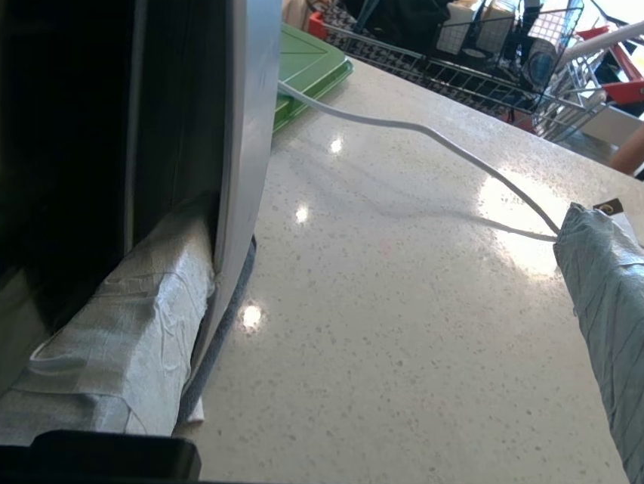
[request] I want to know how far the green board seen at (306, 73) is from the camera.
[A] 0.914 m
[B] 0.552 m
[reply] [B] 0.552 m
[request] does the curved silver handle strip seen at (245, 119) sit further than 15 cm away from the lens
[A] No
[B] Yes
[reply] [A] No
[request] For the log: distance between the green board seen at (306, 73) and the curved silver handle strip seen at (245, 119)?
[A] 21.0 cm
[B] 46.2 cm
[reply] [B] 46.2 cm
